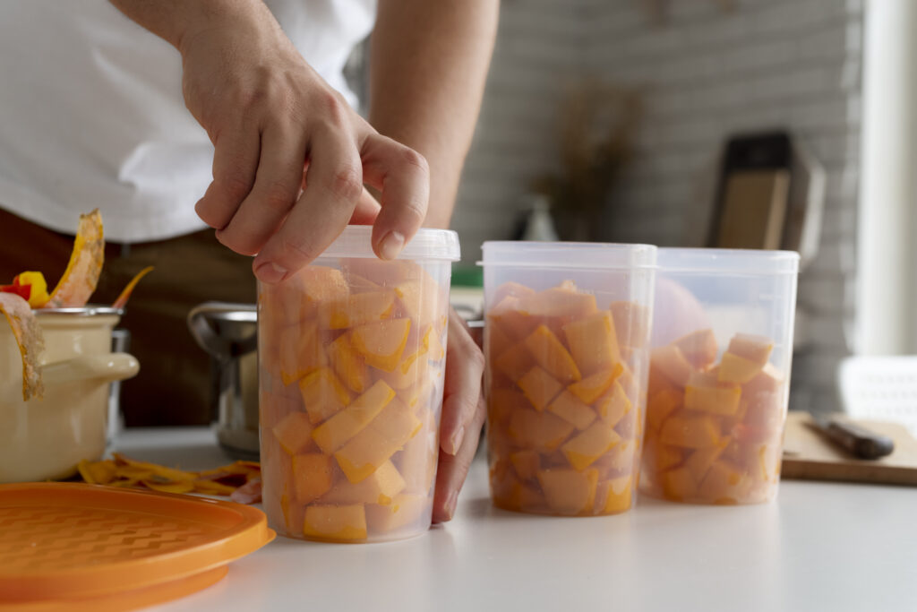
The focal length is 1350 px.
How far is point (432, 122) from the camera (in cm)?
91.9
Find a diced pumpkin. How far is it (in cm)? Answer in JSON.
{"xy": [378, 442], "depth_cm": 69.8}
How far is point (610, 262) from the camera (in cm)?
78.0
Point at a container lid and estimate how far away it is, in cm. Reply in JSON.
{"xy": [569, 255], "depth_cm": 78.3}
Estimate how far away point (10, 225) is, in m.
1.097
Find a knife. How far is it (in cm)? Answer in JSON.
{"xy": [852, 436], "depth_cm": 93.8}
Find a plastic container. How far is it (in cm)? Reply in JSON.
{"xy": [354, 388], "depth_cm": 69.3}
